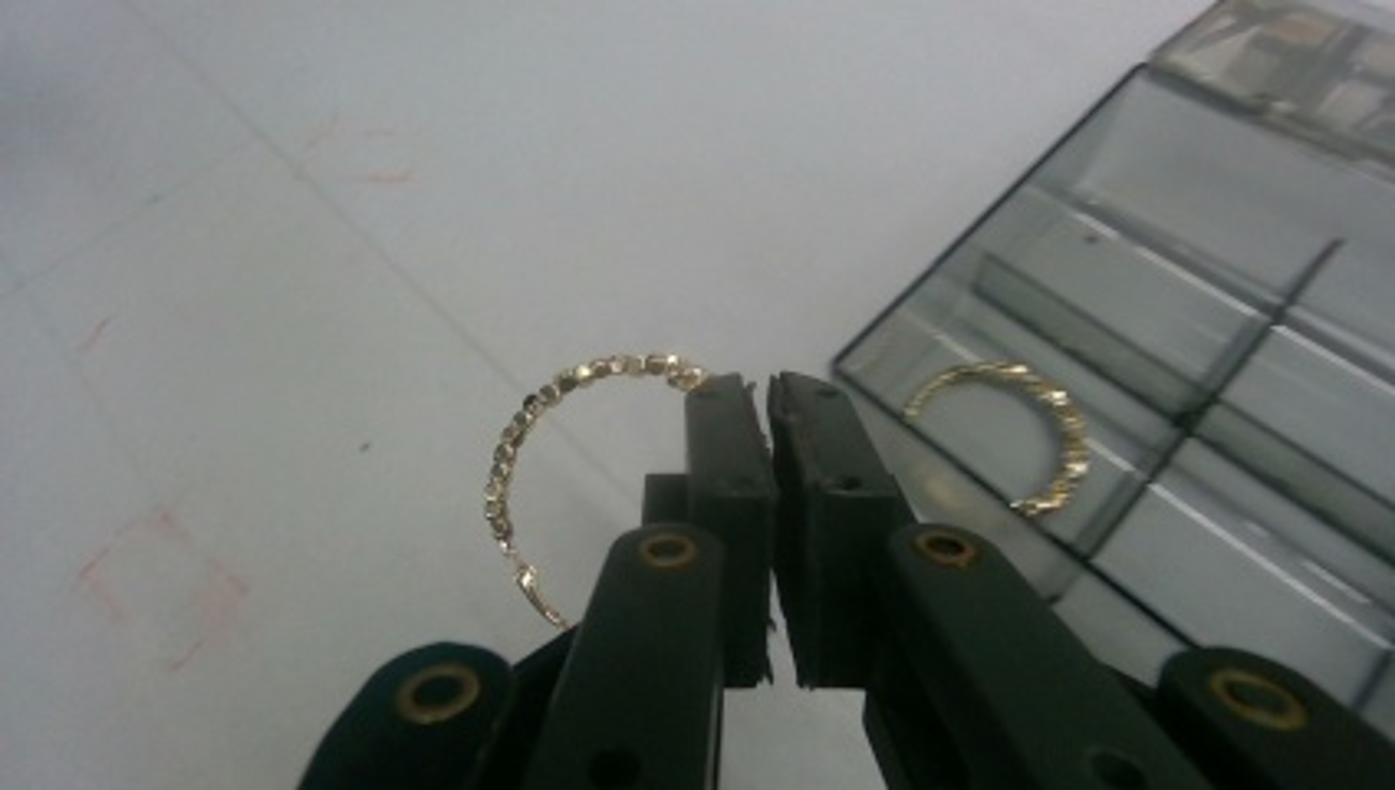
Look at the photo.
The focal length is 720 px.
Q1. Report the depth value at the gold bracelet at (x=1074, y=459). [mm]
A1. 175

